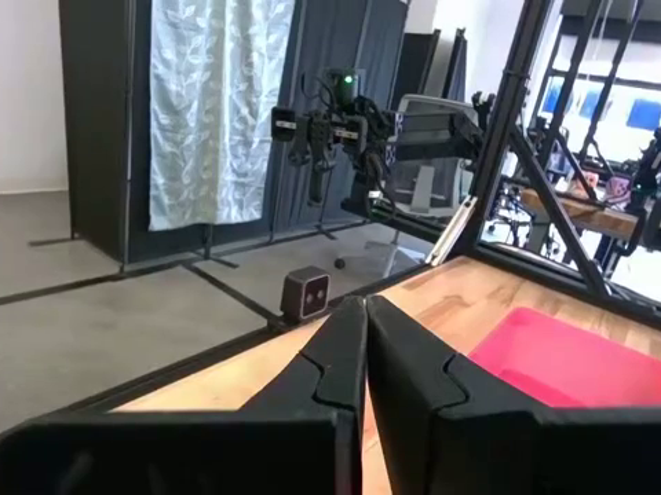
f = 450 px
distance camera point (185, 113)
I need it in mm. 2243 mm.
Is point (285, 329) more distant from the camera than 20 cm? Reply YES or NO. YES.
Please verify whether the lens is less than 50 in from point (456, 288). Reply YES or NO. YES.
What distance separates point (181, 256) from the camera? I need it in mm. 2566 mm.
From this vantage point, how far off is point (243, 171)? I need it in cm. 262.0 cm.
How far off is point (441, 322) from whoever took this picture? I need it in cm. 54.2 cm.
